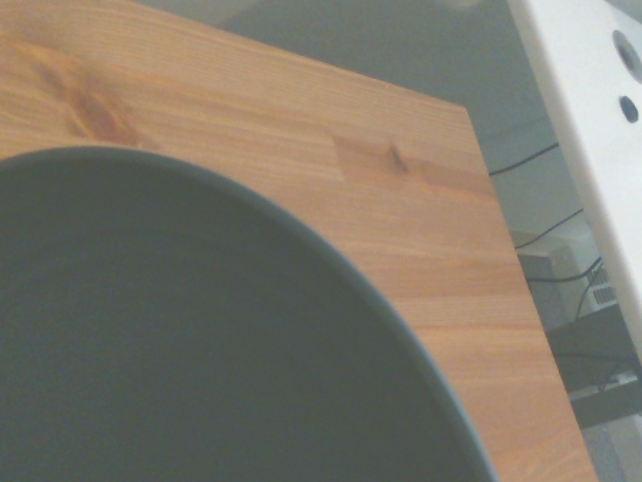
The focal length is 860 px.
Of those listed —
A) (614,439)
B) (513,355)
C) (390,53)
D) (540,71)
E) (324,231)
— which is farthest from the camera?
(614,439)

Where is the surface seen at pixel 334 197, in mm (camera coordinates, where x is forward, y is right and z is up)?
(515, 8, 26)

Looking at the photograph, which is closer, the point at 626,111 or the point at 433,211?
the point at 433,211

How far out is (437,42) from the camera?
45.91 inches

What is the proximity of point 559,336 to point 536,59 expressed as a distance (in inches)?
11.78

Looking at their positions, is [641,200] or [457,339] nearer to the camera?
[457,339]

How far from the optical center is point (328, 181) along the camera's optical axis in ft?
1.699

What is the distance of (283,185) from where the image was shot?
19.08 inches

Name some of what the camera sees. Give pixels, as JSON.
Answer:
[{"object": "plate", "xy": [158, 408]}]

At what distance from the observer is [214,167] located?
17.73 inches

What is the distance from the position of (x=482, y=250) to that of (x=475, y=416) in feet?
0.452

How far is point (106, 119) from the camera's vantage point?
411 mm

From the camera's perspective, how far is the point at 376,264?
0.517 metres

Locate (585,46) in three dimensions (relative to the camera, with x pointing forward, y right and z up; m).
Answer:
(0.899, 0.271, 0.199)

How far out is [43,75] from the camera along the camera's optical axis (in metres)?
0.396

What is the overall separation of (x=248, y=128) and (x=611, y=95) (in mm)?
538

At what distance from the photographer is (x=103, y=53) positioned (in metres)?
0.427

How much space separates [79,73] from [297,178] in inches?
5.38
